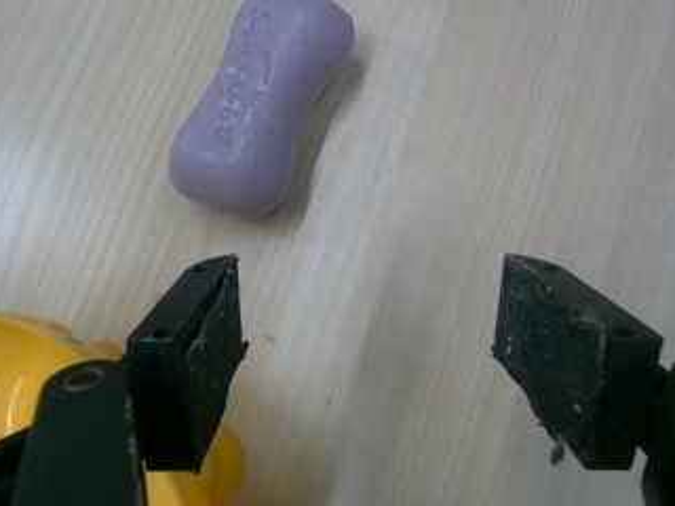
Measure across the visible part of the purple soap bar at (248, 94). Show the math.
Real span ≈ 3.8 cm
Edge pixels: (213, 78), (305, 120)
Apparent span = √((305 - 213)² + (120 - 78)²) = 101 px
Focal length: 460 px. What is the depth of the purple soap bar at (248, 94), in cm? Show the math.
Distance from the camera = focal length × real span / apparent span = 460 × 3.8 / 101 = 17.3 cm
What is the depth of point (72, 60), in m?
0.234
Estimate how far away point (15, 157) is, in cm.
22.6
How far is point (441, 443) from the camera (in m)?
0.155
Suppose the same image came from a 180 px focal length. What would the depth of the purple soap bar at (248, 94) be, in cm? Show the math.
Distance from the camera = focal length × real span / apparent span = 180 × 3.8 / 101 = 6.8 cm
